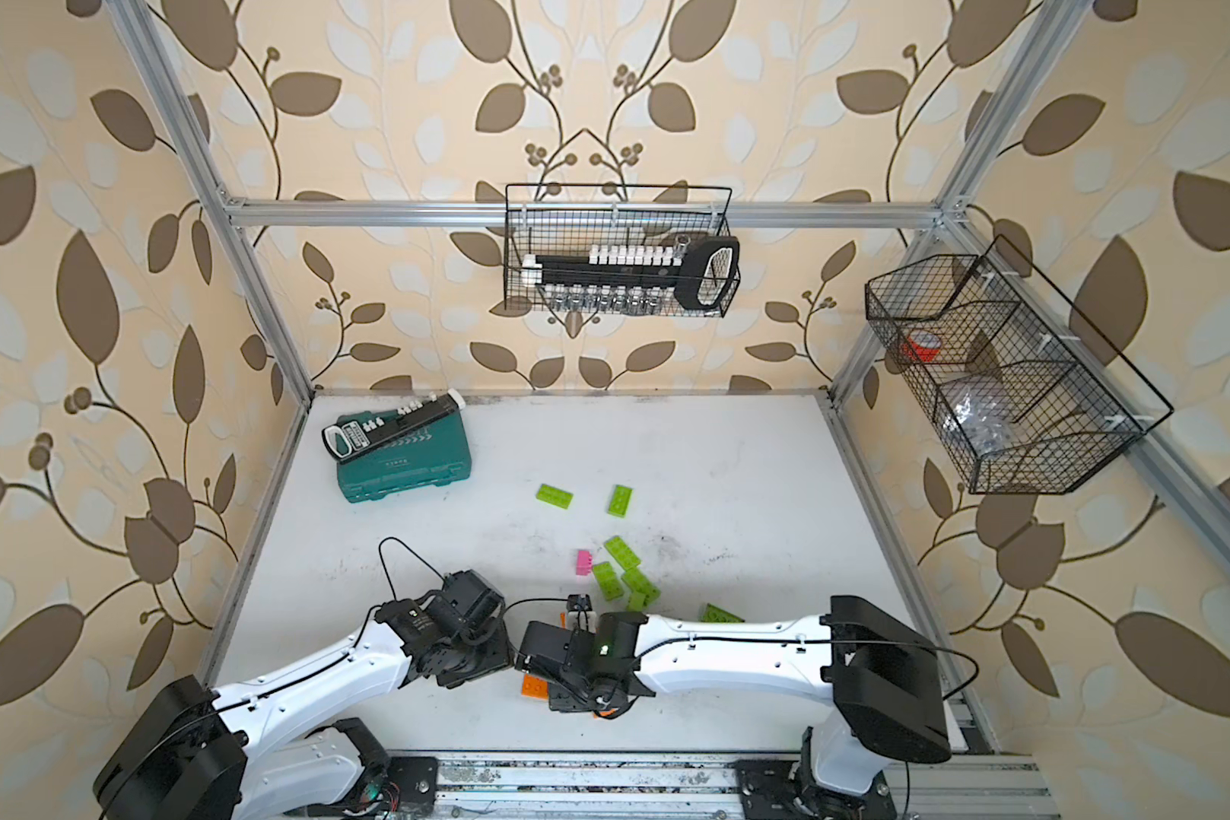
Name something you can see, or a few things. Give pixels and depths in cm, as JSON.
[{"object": "green tool case", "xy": [419, 443], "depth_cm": 107.9}, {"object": "black bit holder on case", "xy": [341, 438], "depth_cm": 107.1}, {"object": "green lego brick", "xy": [618, 548], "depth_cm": 99.3}, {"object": "green lego brick", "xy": [619, 503], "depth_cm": 104.7}, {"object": "green lego brick", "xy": [561, 498], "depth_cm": 105.6}]
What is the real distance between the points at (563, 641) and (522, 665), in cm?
5.6
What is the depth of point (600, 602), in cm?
92.8
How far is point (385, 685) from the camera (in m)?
0.563
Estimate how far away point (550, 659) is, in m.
0.617
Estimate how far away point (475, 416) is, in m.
1.205
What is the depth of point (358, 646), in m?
0.551
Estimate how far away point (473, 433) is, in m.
1.177
